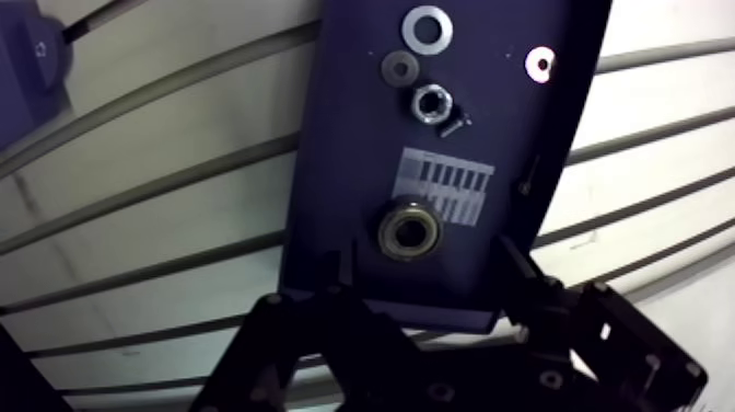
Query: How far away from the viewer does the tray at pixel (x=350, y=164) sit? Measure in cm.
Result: 20.8 centimetres from the camera.
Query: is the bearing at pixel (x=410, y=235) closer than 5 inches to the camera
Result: nope
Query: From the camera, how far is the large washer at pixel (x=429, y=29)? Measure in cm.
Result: 17.8 centimetres from the camera.
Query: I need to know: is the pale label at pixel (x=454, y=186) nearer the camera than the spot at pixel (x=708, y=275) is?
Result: yep
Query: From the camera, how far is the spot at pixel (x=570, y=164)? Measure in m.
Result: The camera is 0.220 metres from the spot at pixel (x=570, y=164).
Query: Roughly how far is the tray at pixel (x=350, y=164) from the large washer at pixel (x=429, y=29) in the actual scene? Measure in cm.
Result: Looks like 7.7 centimetres.
